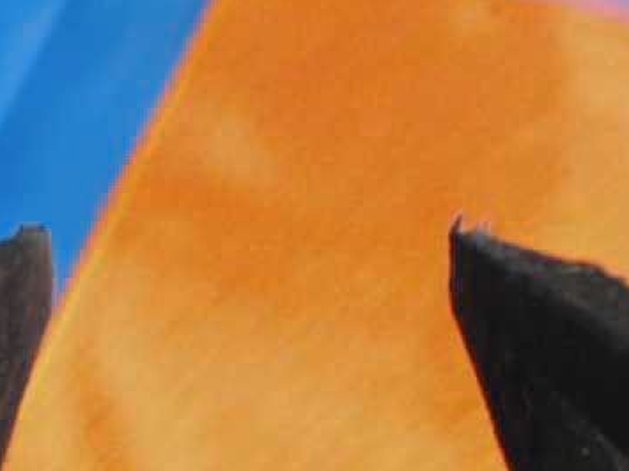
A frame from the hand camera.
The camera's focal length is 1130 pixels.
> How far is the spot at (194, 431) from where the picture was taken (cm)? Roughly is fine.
32
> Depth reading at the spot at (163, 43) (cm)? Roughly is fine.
40
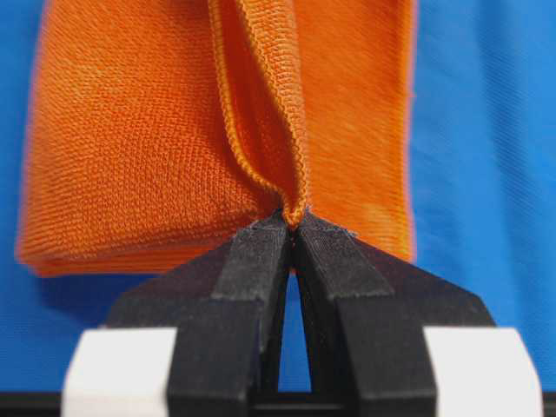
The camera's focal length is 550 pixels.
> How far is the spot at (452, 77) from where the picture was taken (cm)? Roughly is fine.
22
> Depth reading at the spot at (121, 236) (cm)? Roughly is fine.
17
